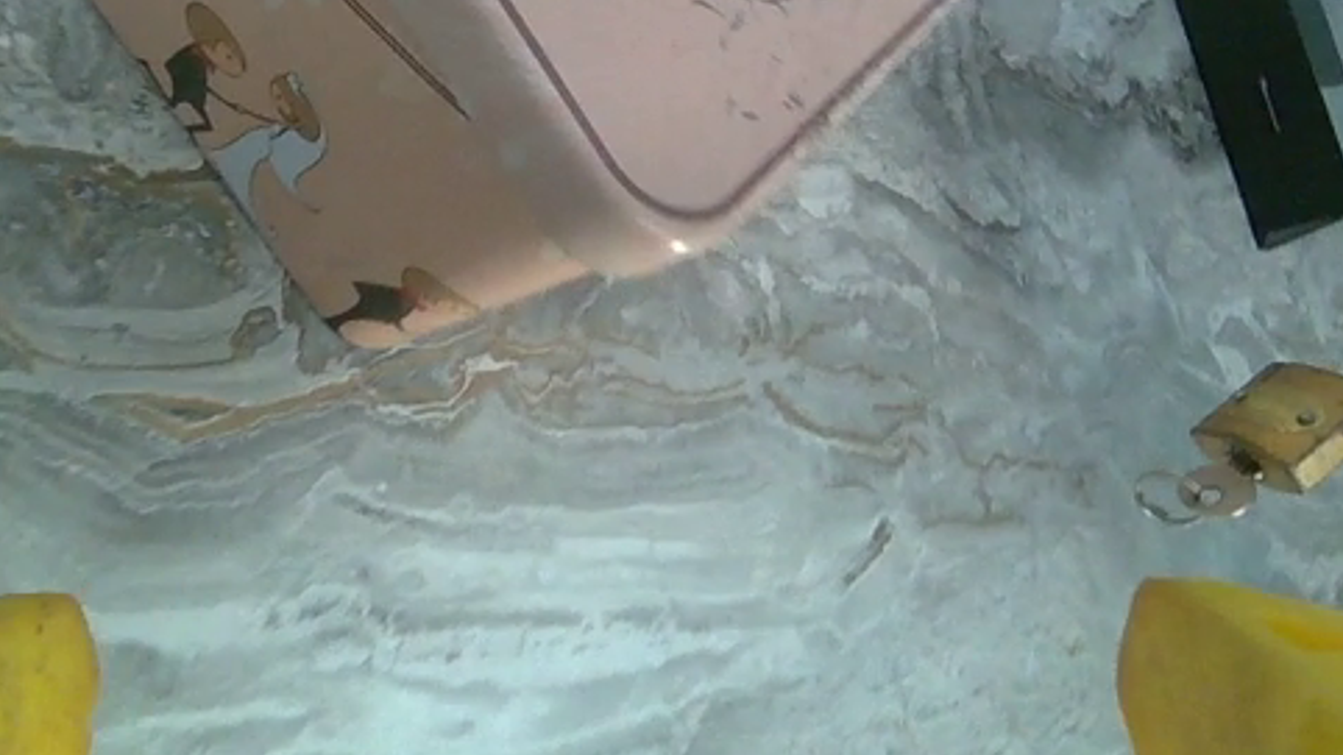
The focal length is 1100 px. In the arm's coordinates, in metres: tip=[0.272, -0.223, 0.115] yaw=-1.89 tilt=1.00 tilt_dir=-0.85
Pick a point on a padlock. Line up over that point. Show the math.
Padlock: at (1294, 424)
Going straight down, the gripper lands at: (197, 650)
Gap right in the image ≈ 0.198 m
Gap up in the image ≈ 0.044 m
Image right, in the arm's axes = (cos(yaw), sin(yaw)) = (cos(-1.89), sin(-1.89)) = (-0.314, -0.949)
Image up, in the arm's axes = (-sin(yaw), cos(yaw)) = (0.949, -0.314)
Move = gap right · image right + gap up · image up = 0.198 · (-0.314, -0.949) + 0.044 · (0.949, -0.314) = (-0.020, -0.202) m
Target = tip + move = (0.272, -0.223) + (-0.020, -0.202) = (0.252, -0.425) m
Length of the move = √((-0.020)² + (-0.202)²) = 0.203 m
Lined up before moving (within 0.02 m)? 0.203 ≥ 0.02, so no
